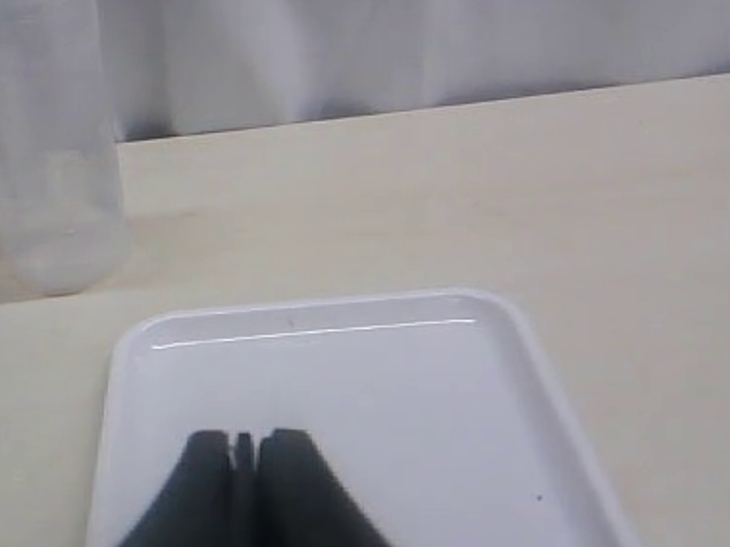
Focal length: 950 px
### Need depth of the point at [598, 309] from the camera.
47.6 cm

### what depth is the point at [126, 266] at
52.0 cm

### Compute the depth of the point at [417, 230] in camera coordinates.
54.8 cm

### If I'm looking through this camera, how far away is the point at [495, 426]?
40.1 cm

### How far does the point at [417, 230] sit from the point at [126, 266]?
16.6 cm

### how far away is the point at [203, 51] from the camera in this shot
64.5 cm

